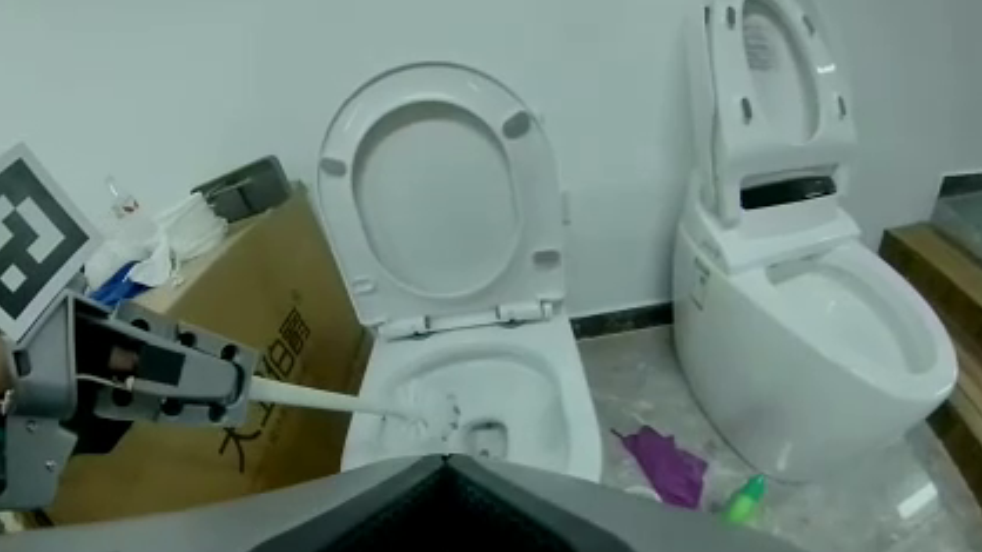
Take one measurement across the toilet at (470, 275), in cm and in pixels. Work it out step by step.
Actual size ≈ 34.9 cm
Edges: (348, 289), (561, 266)
Size in the image = sqrt((561 - 348)^2 + (289 - 266)^2) = 214 px
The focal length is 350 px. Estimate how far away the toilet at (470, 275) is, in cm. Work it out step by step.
Depth = focal length * actual size / size in the image = 350 * 34.9 / 214 = 57.1 cm
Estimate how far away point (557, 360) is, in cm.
52.5
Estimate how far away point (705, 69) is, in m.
0.486
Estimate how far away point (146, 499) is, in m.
0.310
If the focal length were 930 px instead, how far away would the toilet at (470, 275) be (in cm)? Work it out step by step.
Depth = focal length * actual size / size in the image = 930 * 34.9 / 214 = 151.7 cm
